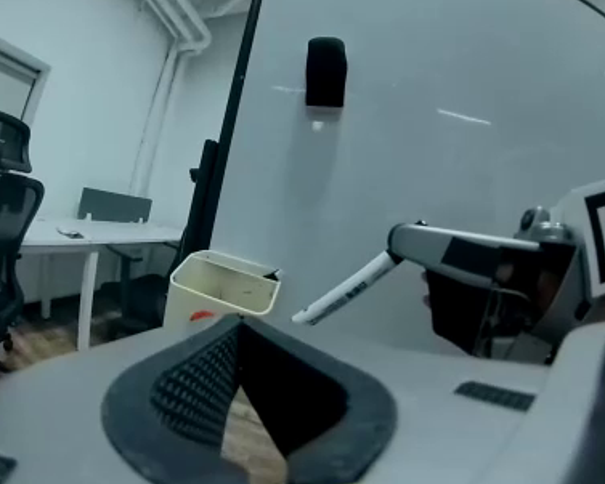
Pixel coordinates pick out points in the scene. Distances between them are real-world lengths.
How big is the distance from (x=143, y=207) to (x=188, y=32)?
6.218 feet

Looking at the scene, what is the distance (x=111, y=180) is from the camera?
1.634 meters

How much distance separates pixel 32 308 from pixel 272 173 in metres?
2.055

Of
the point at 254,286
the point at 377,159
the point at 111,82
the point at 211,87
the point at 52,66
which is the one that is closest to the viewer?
the point at 254,286

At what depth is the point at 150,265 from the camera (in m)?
2.025

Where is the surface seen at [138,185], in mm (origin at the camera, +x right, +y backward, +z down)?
(-1551, -1921, -517)

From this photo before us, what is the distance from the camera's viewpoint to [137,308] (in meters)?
1.106

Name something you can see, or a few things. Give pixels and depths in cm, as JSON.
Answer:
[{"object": "basket", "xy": [223, 286], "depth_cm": 29.2}, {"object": "marker", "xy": [342, 289], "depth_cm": 20.7}]

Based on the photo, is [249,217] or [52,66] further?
[52,66]

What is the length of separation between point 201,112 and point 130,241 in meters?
1.496

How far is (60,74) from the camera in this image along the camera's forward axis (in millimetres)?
865

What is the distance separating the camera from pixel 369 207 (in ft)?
1.087

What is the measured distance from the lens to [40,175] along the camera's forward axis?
0.991m

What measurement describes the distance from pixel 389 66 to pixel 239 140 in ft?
0.843

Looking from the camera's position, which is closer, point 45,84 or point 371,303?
point 371,303

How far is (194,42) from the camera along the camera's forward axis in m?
1.817

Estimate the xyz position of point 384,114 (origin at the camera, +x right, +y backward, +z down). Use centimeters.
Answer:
(12.4, -32.0, -17.5)

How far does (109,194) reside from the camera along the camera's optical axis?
148.5 cm
